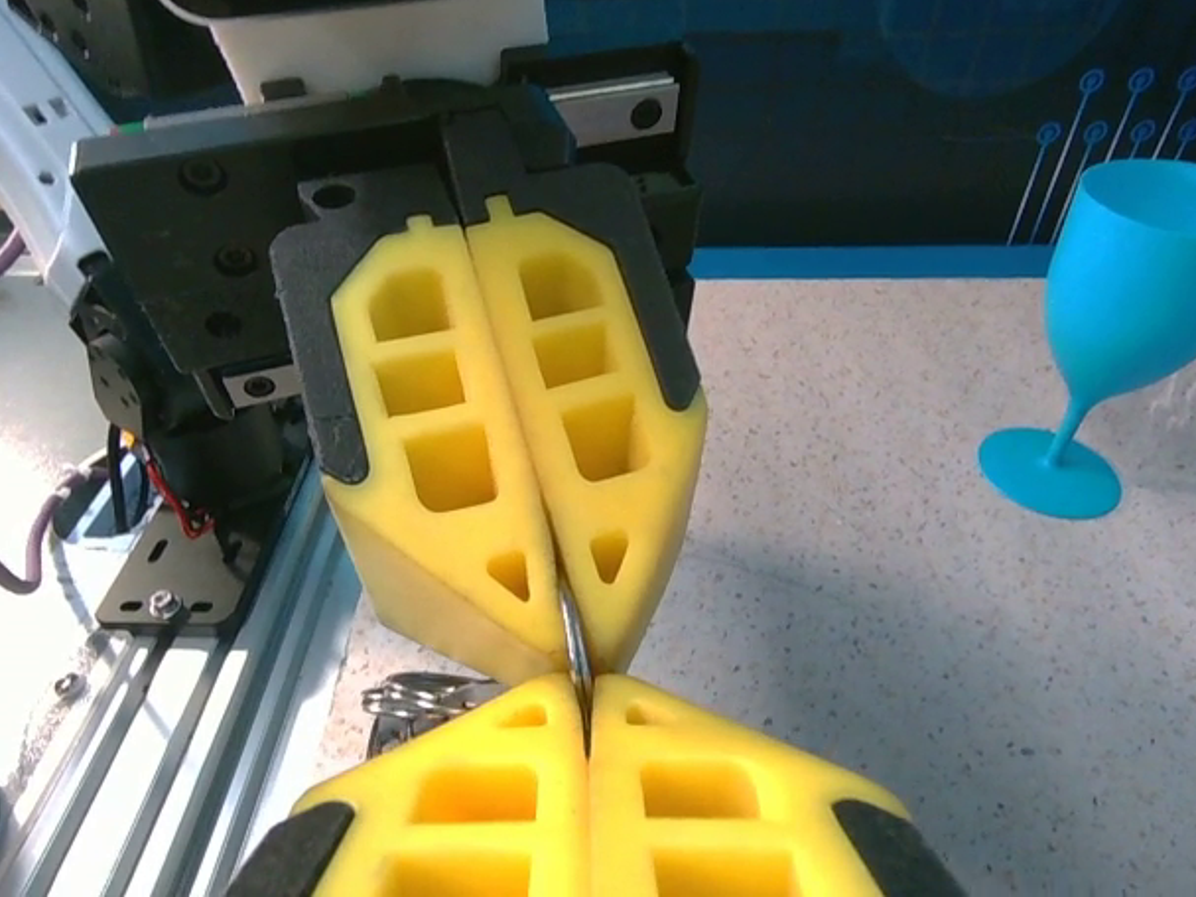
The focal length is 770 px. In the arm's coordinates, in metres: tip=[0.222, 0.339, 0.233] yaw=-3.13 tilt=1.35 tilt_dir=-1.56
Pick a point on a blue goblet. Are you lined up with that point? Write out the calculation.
Blue goblet: pixel (1124, 290)
Spot straight below the gripper: (589, 718)
Error right in the picture ≈ 0.233 m
Error up in the picture ≈ 0.245 m
Picture right, in the arm's axes = (cos(yaw), sin(yaw)) = (cos(-3.13), sin(-3.13)) = (-1.000, -0.012)
Picture up, in the arm's axes = (-sin(yaw), cos(yaw)) = (0.012, -1.000)
Move = error right · picture right + error up · picture up = 0.233 · (-1.000, -0.012) + 0.245 · (0.012, -1.000) = (-0.230, -0.248) m
Goal = tip + move = (0.222, 0.339) + (-0.230, -0.248) = (-0.008, 0.091) m
Distance to move = √((-0.230)² + (-0.248)²) = 0.338 m
Lined up (within 0.02 m)? 0.338 ≥ 0.02, so no
